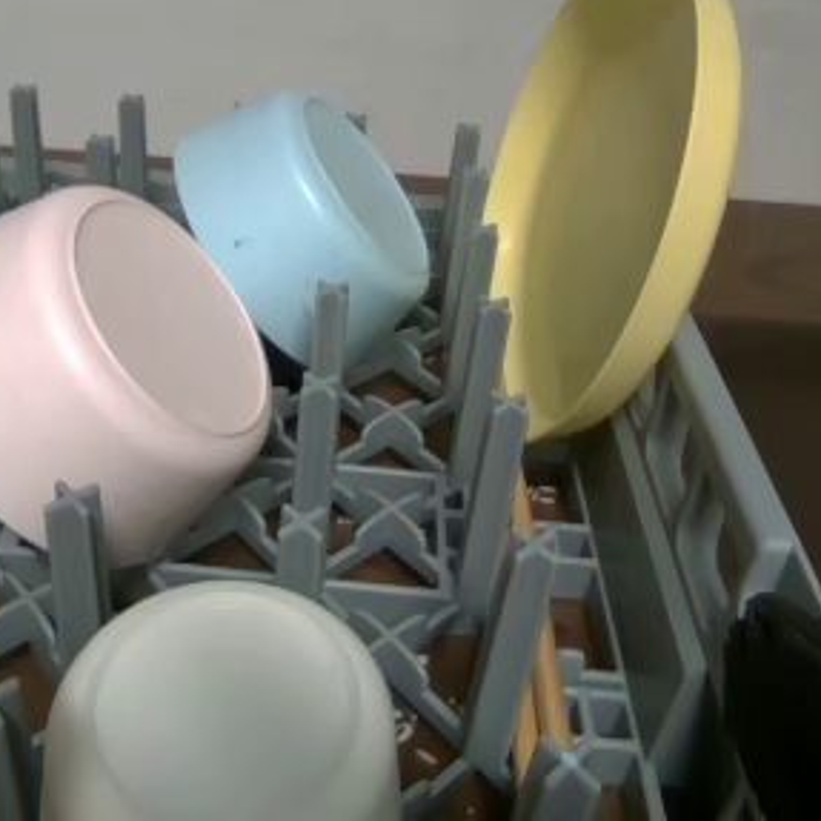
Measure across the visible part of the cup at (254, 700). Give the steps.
True size ≈ 5.5 cm
Endpoints: (55, 700), (390, 700)
Apparent size = 390 − 55 = 335 px
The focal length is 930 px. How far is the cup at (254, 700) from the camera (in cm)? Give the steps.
Depth = focal length × true size / apparent size = 930 × 5.5 / 335 = 15.3 cm
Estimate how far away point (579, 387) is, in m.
0.338
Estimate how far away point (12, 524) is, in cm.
24.5
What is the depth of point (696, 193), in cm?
25.3
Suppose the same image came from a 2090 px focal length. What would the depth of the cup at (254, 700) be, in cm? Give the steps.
Depth = focal length × true size / apparent size = 2090 × 5.5 / 335 = 34.3 cm
